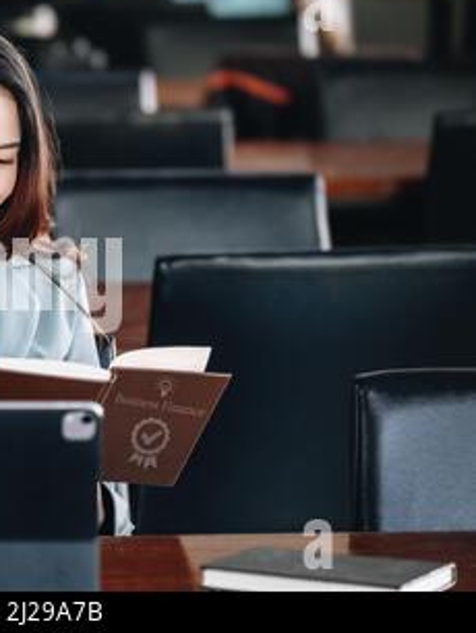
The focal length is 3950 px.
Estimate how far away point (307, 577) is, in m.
3.052
